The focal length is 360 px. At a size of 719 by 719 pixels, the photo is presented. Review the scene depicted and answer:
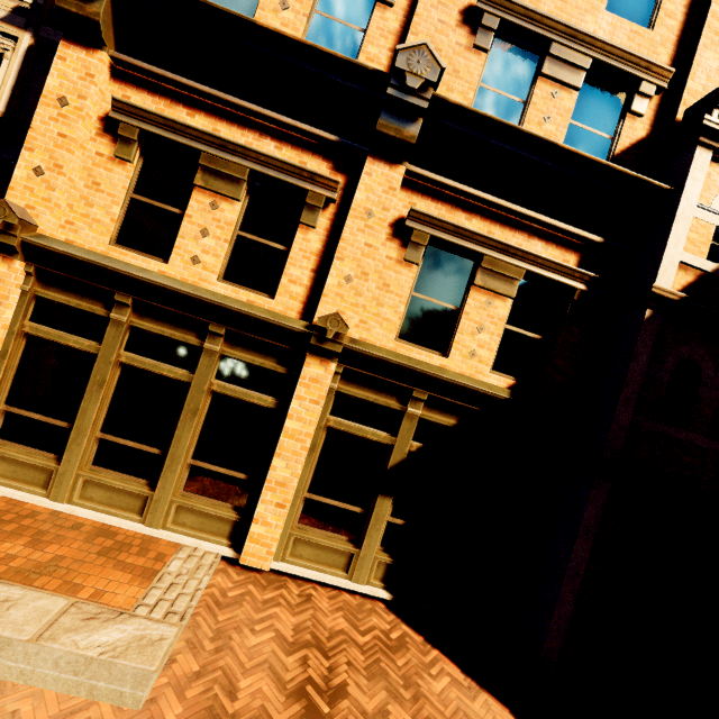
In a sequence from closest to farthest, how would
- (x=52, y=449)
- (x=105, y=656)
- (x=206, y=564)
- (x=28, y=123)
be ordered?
(x=105, y=656) → (x=206, y=564) → (x=52, y=449) → (x=28, y=123)

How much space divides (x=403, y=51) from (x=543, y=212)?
3.52 meters

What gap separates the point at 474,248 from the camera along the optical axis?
20.4 feet

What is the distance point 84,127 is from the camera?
18.6ft

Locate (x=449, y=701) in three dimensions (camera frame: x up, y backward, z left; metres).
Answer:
(-4.37, -4.60, -1.16)

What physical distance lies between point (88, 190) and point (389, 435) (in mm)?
6376

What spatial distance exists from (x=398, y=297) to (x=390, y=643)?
5.35 meters

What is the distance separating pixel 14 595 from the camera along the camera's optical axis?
12.9 feet

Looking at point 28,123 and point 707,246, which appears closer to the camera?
point 707,246

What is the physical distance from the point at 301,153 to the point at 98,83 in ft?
10.7

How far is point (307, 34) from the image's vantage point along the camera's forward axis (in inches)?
242

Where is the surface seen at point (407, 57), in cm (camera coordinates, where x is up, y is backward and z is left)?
(451, -538, -71)

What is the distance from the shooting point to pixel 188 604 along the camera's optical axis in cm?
459

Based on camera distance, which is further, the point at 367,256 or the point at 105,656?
the point at 367,256

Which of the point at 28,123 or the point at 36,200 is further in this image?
the point at 28,123

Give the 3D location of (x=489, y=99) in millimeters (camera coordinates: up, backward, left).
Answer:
(4731, -6539, -2360)

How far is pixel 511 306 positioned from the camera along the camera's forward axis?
6594 mm

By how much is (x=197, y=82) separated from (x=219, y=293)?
3623 mm

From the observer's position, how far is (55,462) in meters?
5.73

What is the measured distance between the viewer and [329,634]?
5.07m

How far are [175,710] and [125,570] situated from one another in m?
2.05

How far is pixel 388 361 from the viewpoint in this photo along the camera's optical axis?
582cm

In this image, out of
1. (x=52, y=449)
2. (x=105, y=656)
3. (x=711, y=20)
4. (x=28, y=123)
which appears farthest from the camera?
(x=28, y=123)
